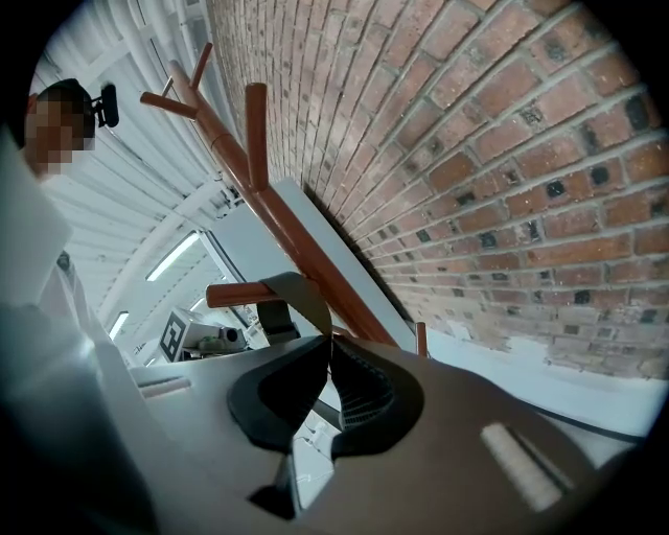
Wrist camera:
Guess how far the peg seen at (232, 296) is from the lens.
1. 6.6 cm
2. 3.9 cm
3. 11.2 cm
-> 3
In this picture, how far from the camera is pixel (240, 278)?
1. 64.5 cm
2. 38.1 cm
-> 1
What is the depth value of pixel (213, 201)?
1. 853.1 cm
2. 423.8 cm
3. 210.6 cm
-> 3
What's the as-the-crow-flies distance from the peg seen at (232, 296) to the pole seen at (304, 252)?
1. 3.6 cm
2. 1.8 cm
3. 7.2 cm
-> 3
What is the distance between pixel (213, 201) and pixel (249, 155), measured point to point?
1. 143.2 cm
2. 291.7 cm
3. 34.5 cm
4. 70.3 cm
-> 2
